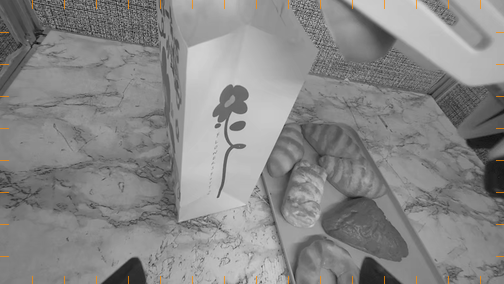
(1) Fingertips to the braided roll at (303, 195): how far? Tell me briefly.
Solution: Something like 27.7cm.
